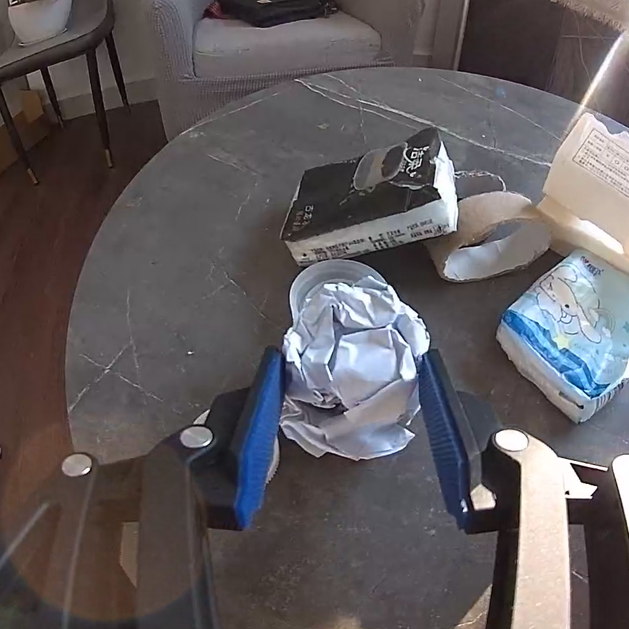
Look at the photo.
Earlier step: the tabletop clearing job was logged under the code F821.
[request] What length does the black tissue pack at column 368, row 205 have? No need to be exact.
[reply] 8 cm
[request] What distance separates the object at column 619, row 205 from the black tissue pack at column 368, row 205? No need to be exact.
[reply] 11 cm
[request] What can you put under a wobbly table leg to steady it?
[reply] A folded piece of cardboard
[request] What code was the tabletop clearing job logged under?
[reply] The job was logged under the code F821.
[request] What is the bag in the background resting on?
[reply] The seat of an armchair
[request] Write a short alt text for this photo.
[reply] Gripper around crumpled paper on a round table
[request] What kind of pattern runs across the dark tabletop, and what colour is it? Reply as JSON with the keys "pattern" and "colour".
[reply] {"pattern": "marble-like veins", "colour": "white"}
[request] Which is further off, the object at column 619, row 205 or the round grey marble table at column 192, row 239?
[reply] the round grey marble table
